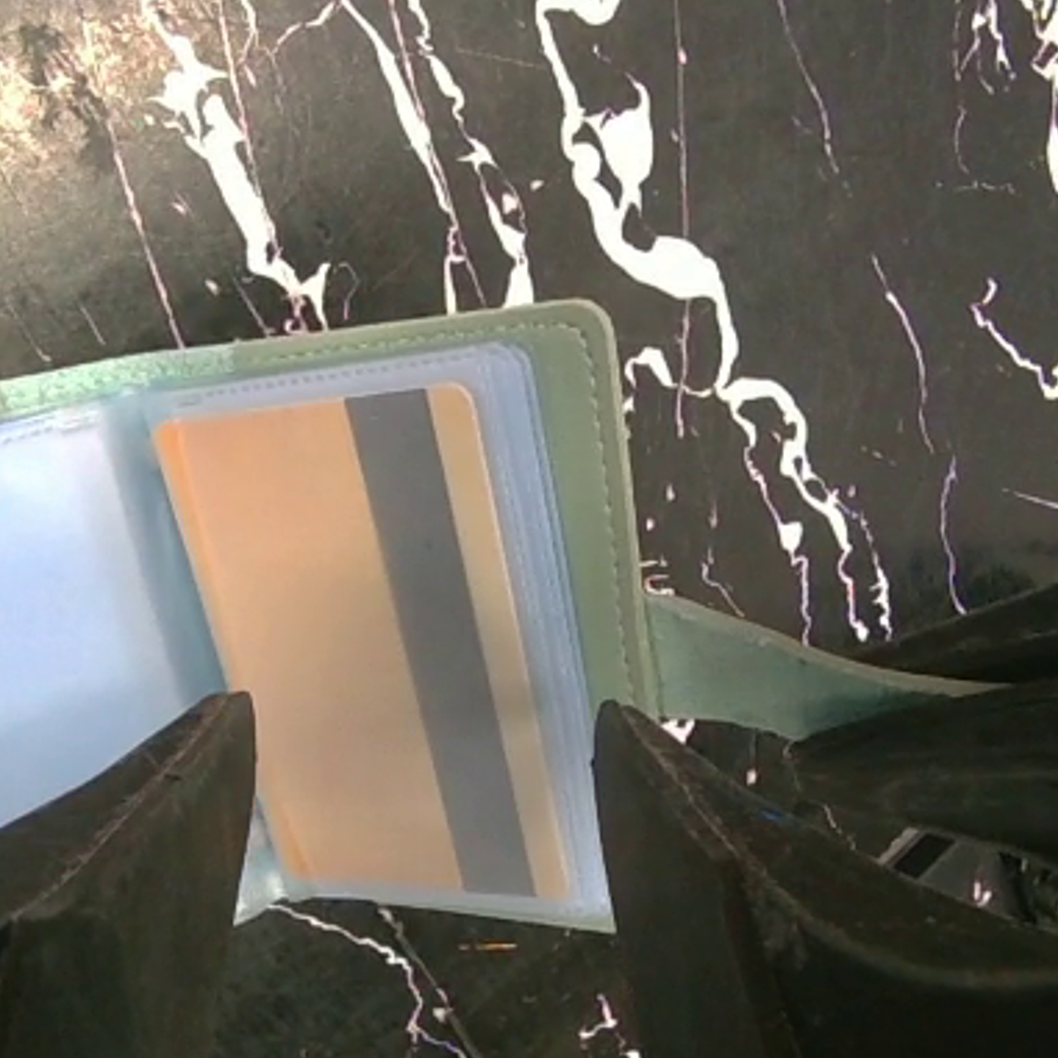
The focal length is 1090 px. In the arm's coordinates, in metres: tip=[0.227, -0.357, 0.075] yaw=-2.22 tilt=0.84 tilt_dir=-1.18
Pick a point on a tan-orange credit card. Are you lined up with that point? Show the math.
Tan-orange credit card: pixel (340, 517)
Spot straight below the gripper: (341, 685)
Error right in the image ≈ -0.003 m
Error up in the image ≈ 0.027 m
Image right, in the arm's axes = (cos(yaw), sin(yaw)) = (cos(-2.22), sin(-2.22)) = (-0.605, -0.797)
Image up, in the arm's axes = (-sin(yaw), cos(yaw)) = (0.797, -0.605)
Move = error right * image right + error up * image up = -0.003 * (-0.605, -0.797) + 0.027 * (0.797, -0.605) = (0.023, -0.014) m
New position = tip + move = (0.227, -0.357) + (0.023, -0.014) = (0.250, -0.371) m
Distance to move = sqrt(0.023^2 + (-0.014)^2) = 0.027 m
Lined up (within 0.02 m)? 0.027 >= 0.02, so no
